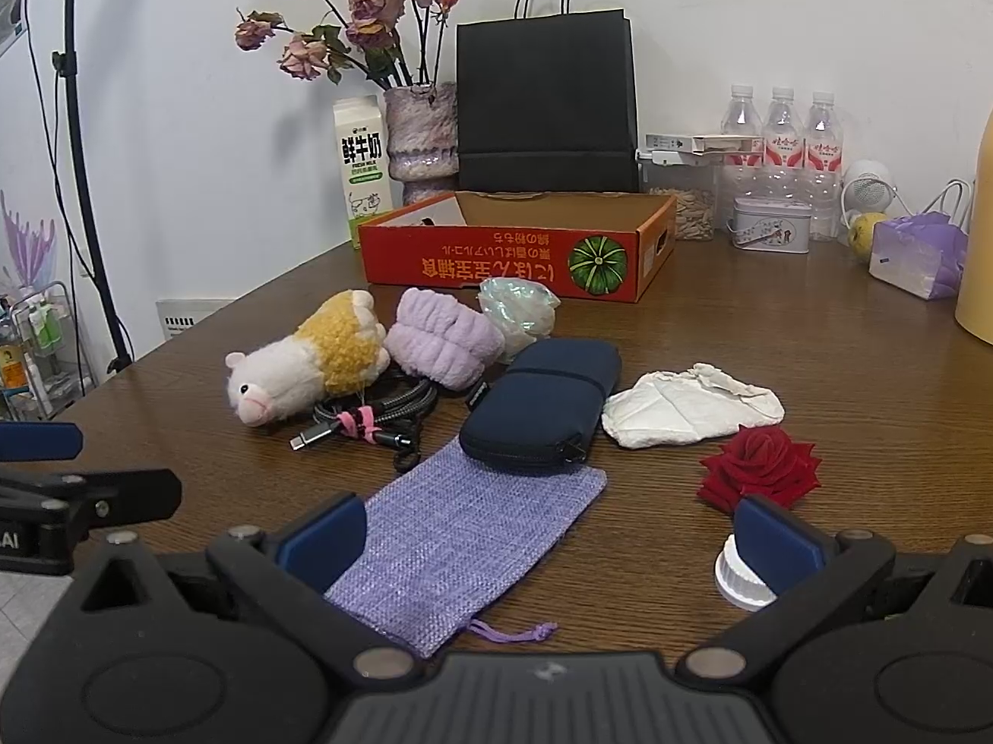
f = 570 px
(1) To fill a windowsill from end to end, which would you need a greater number of, the black paper bag near 548,86 or the lilac knitted roll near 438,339?
Solution: the lilac knitted roll
(2) Two boxes are each made to snugly fit one item, the lilac knitted roll or the black paper bag near 548,86. Which box is made for the black paper bag near 548,86, the smaller box or the bigger box?
Solution: the bigger box
(3) In a y-up frame laid over the photo, is the y component of the offset vector from the lilac knitted roll toward the purple pouch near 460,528 negative or positive?
Solution: negative
